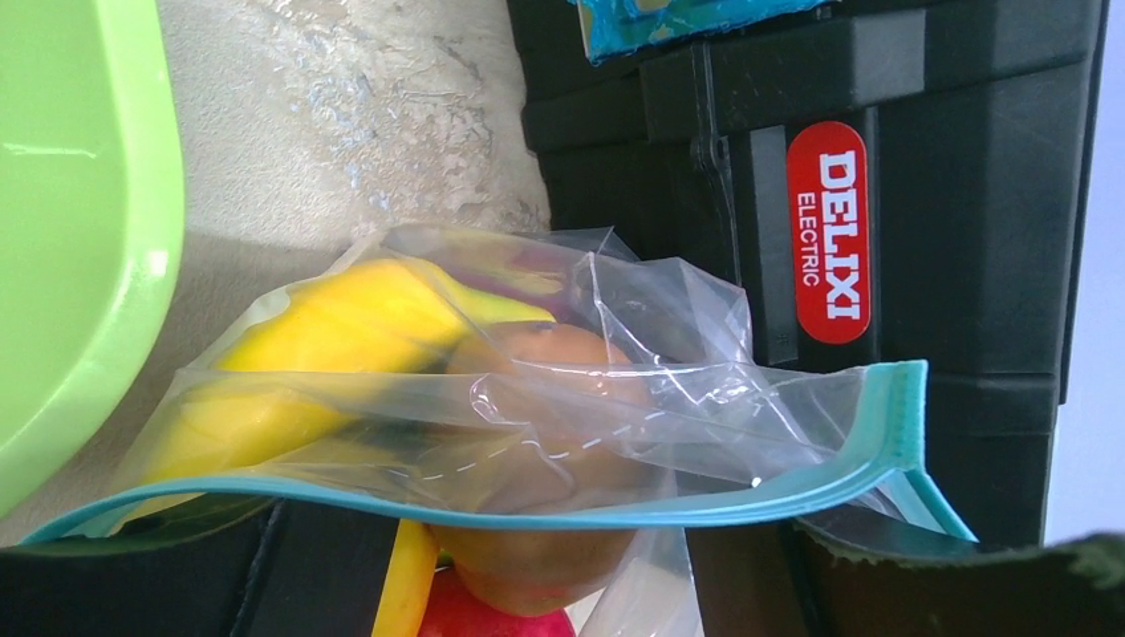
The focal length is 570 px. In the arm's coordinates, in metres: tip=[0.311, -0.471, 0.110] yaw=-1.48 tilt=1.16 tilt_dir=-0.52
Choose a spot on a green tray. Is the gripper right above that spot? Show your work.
Green tray: pixel (92, 165)
Spot straight below the gripper: (336, 388)
Gap right in the picture: about -0.088 m
Gap up in the picture: about 0.049 m
Picture right, in the arm's axes = (cos(yaw), sin(yaw)) = (cos(-1.48), sin(-1.48)) = (0.091, -0.996)
Picture up, in the arm's axes = (-sin(yaw), cos(yaw)) = (0.996, 0.091)
Move = gap right * picture right + gap up * picture up = -0.088 * (0.091, -0.996) + 0.049 * (0.996, 0.091) = (0.041, 0.092) m
Target = tip + move = (0.311, -0.471) + (0.041, 0.092) = (0.352, -0.379) m
Distance to move = sqrt(0.041^2 + 0.092^2) = 0.101 m
Lined up (within 0.02 m)? 0.101 >= 0.02, so no
